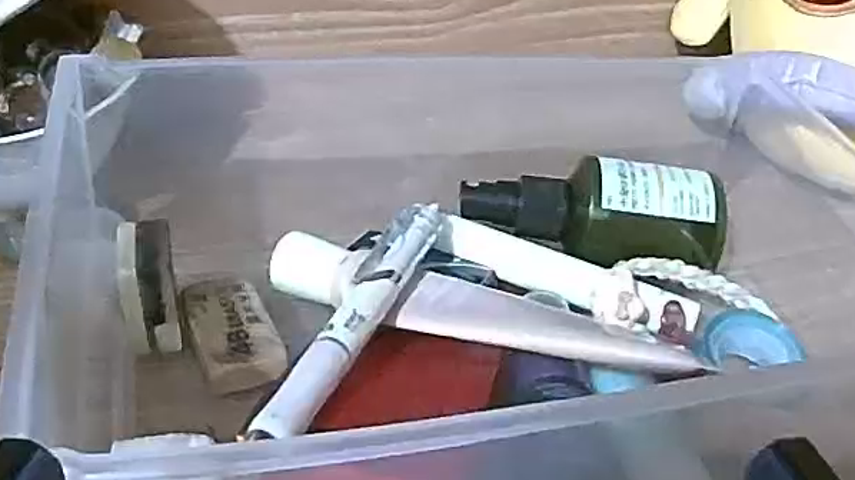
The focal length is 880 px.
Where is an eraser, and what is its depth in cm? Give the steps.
Location: (236, 335)
Endpoints: (191, 354), (271, 318)
Span in the image = sqrt((271 - 191)**2 + (354 - 318)**2) = 88 px
Actual span ~ 2.7 cm
Distance = focal length * actual span / span in the image = 880 * 2.7 / 88 = 27.0 cm
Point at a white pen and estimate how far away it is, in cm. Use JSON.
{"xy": [351, 335], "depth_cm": 22.7}
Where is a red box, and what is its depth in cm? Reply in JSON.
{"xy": [408, 392], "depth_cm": 23.3}
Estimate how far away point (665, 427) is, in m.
0.175
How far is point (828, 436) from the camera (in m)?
0.202
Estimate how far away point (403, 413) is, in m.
0.224
